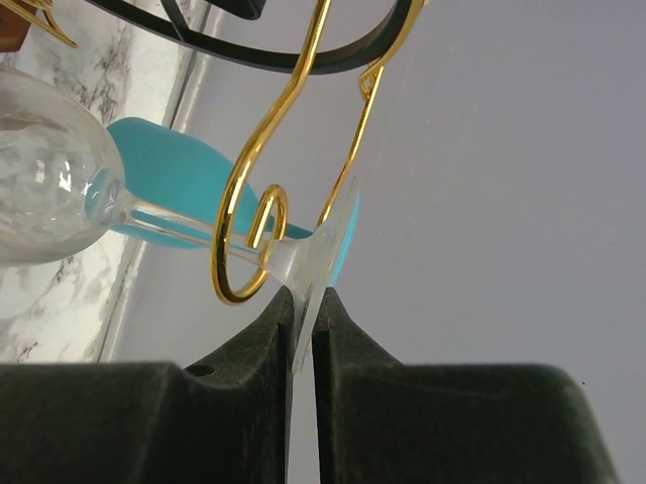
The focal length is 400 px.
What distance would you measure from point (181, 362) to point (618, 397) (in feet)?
1.501

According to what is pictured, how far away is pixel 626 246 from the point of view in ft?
1.207

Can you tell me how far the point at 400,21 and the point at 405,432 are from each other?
0.168 m

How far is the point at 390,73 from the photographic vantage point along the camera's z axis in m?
0.429

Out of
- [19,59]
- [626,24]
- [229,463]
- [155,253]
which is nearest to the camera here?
[229,463]

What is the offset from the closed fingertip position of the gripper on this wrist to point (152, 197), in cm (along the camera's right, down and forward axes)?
(-10.0, -4.7, 9.7)

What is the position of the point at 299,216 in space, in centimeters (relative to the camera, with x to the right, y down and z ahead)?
(-2.9, -3.1, 44.6)

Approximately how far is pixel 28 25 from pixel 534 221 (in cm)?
44.8

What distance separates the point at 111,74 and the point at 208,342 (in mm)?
297

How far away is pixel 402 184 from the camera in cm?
42.2

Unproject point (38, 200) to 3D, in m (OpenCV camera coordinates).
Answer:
(-0.091, -0.014, 0.126)

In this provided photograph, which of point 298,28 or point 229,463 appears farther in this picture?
point 298,28

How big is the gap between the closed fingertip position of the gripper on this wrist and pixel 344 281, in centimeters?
28.6

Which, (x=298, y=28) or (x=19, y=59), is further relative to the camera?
(x=298, y=28)

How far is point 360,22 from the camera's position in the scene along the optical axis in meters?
0.437

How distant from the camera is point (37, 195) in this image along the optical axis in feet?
0.410

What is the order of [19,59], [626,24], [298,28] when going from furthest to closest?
1. [298,28]
2. [626,24]
3. [19,59]

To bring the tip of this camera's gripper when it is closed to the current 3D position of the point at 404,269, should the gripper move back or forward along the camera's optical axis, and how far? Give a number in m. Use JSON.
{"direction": "forward", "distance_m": 0.269}

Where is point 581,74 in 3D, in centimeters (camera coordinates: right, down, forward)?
(25.0, -16.5, 38.2)

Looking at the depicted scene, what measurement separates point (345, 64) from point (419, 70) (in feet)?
0.792

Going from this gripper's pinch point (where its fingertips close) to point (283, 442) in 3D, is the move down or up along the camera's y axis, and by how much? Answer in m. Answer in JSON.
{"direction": "down", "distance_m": 0.024}

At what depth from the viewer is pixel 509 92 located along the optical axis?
1.308ft

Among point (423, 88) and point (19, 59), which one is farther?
point (423, 88)

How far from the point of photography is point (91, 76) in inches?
13.46

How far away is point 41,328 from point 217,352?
0.384 meters

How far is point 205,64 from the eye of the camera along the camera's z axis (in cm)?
47.5

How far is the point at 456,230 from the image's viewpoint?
1.335 ft
